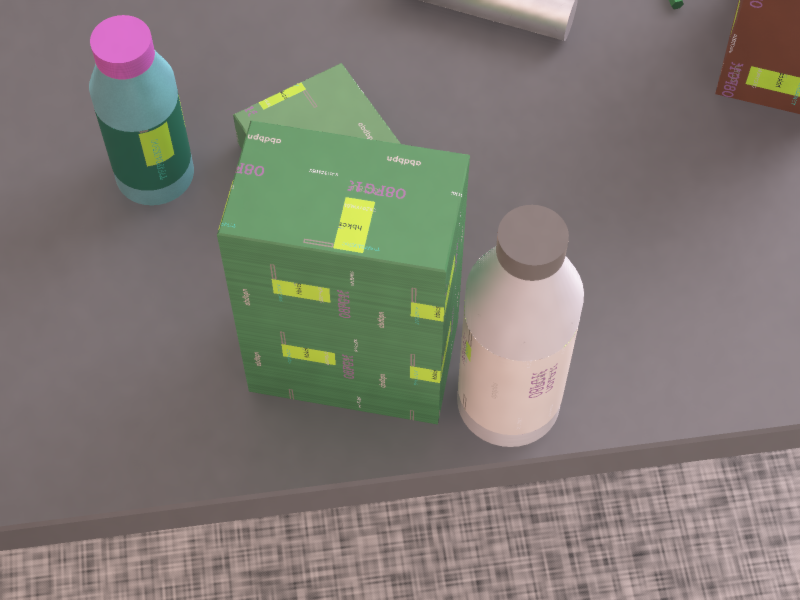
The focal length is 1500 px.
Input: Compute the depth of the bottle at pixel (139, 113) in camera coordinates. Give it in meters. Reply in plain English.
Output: That's 0.760 meters.
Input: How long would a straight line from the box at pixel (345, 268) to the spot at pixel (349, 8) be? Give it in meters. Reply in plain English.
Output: I get 0.302 meters.
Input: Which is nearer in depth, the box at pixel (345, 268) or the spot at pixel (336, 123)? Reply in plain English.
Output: The box at pixel (345, 268), I think.
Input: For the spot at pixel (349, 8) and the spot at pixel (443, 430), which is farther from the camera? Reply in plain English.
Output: The spot at pixel (349, 8), it's more distant.
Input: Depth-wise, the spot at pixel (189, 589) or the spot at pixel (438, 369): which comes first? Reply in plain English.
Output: It looks like the spot at pixel (438, 369) is nearer.
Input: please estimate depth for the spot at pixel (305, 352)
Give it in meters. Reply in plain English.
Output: 0.723 meters, roughly.
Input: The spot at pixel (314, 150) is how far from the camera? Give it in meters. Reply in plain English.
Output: Maybe 0.661 meters.
